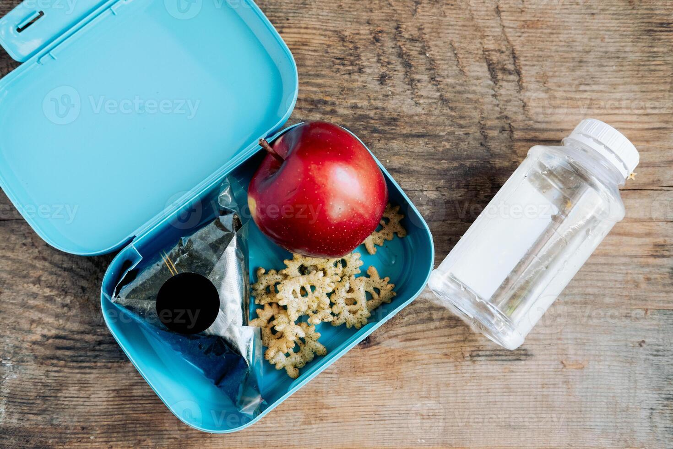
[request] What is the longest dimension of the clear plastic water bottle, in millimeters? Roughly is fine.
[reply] 137 mm end to end.
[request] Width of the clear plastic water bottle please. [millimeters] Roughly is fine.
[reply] 63 mm
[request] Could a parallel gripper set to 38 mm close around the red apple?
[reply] Nope.
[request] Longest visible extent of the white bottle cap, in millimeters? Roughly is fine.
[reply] I'd put the white bottle cap at 38 mm.
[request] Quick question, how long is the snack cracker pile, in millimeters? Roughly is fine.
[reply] Maybe 104 mm.
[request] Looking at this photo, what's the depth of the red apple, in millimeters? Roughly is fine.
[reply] Somewhere near 309 mm.
